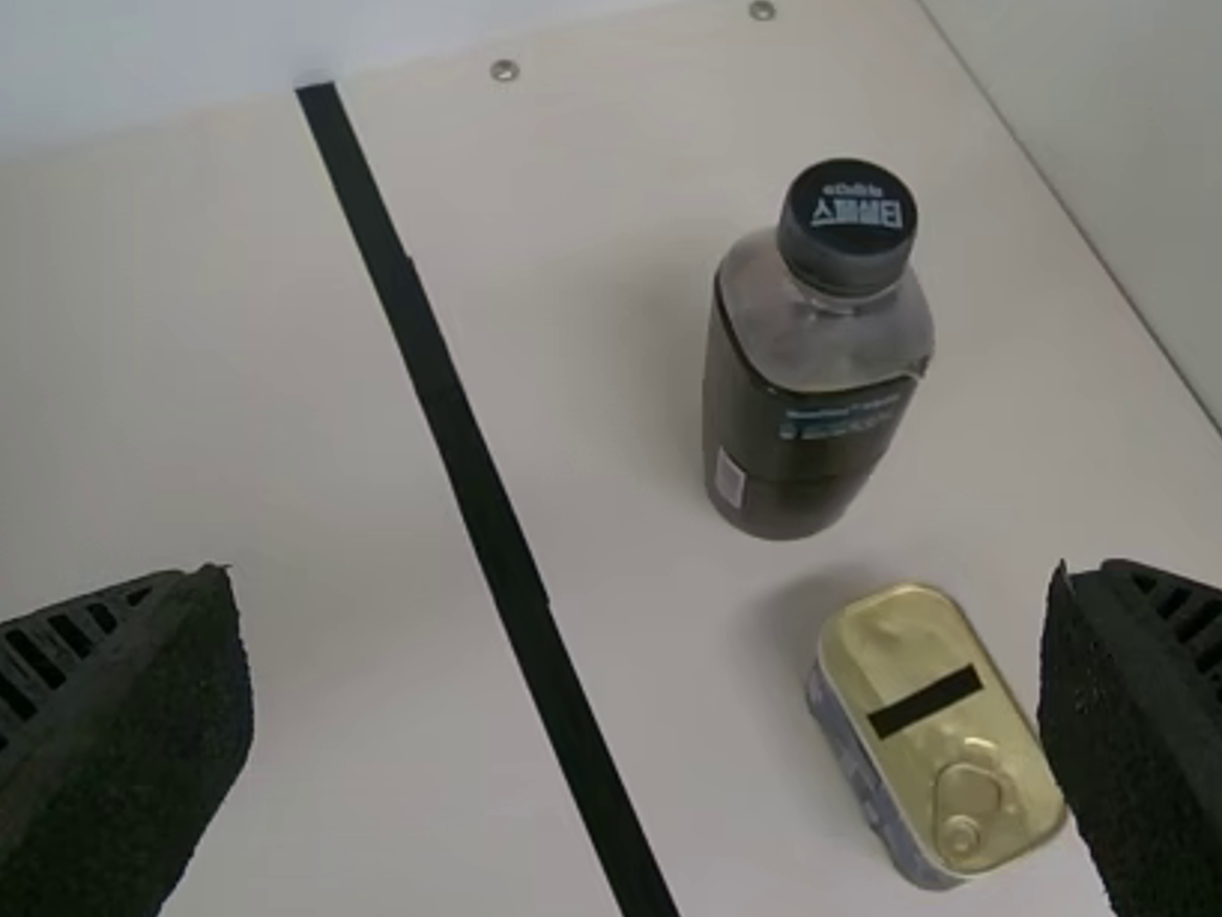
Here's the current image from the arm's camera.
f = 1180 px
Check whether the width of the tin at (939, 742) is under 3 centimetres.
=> No.
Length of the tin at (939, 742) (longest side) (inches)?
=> Roughly 4.0 inches.
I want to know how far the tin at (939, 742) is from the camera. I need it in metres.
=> Its depth is about 0.398 metres.
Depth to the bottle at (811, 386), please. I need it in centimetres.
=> Close to 36.9 centimetres.
